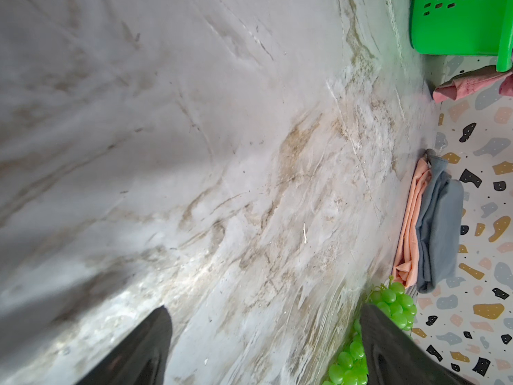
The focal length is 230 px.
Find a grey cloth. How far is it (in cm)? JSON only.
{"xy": [439, 216], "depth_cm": 41.8}
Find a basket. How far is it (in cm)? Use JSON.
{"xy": [467, 7], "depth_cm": 23.2}
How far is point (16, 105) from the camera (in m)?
0.070
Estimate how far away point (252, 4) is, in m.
0.122
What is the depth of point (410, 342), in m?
0.071
